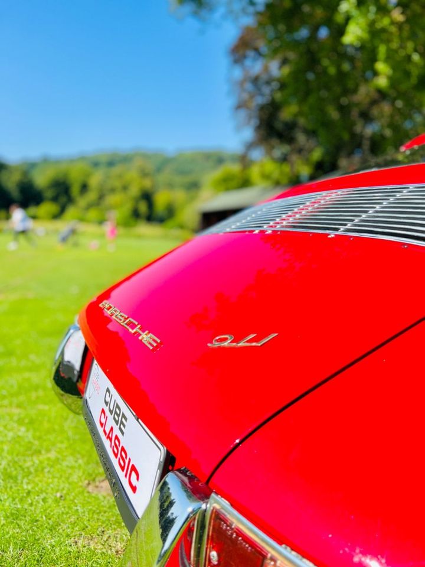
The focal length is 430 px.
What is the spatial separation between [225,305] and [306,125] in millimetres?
13639

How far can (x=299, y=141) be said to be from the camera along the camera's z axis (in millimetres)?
24547

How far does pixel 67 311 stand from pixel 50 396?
2718mm

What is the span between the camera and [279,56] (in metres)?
14.2

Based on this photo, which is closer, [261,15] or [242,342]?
[242,342]

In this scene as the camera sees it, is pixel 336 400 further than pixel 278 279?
No

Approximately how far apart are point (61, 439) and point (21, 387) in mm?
876

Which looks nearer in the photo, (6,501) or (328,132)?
(6,501)

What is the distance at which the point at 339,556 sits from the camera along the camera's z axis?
0.66 metres

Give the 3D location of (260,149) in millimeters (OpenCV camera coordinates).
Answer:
(2711, -7663, 24516)

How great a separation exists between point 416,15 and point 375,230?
930 centimetres

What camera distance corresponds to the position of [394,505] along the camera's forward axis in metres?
0.70

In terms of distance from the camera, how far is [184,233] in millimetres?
45781

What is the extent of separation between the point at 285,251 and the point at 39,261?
38.0 ft

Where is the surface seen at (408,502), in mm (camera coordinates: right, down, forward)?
(320, 358, 702)

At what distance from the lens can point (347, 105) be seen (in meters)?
13.4

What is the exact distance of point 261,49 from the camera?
778 inches

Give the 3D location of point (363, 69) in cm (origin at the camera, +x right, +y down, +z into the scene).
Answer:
(388, -547, 1101)

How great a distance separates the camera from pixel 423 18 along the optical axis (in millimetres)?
8242

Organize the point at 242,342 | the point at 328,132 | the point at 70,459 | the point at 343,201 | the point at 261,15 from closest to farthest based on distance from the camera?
the point at 242,342 → the point at 343,201 → the point at 70,459 → the point at 261,15 → the point at 328,132

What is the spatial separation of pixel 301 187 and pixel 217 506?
1.73 m

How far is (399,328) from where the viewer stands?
0.96 metres

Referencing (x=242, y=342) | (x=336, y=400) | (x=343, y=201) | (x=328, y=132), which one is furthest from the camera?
(x=328, y=132)
